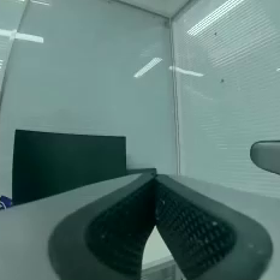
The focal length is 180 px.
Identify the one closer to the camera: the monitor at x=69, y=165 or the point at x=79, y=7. the monitor at x=69, y=165
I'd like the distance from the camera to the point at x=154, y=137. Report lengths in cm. 134.0 centimeters
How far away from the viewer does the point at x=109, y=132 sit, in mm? 1205 millimeters
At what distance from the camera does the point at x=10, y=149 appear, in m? 0.956 meters
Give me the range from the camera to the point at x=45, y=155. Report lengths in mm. 856 millimeters
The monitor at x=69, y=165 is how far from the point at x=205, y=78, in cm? 98.7 centimeters
